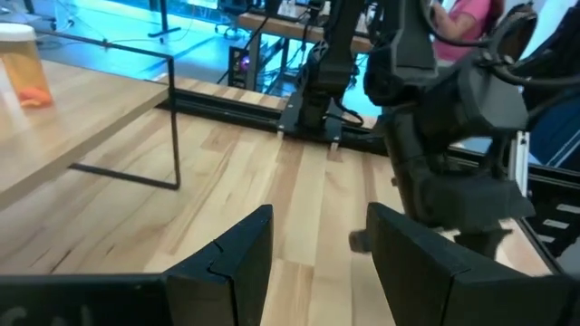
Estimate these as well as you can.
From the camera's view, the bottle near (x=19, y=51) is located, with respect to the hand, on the left.
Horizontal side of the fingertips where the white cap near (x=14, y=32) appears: left
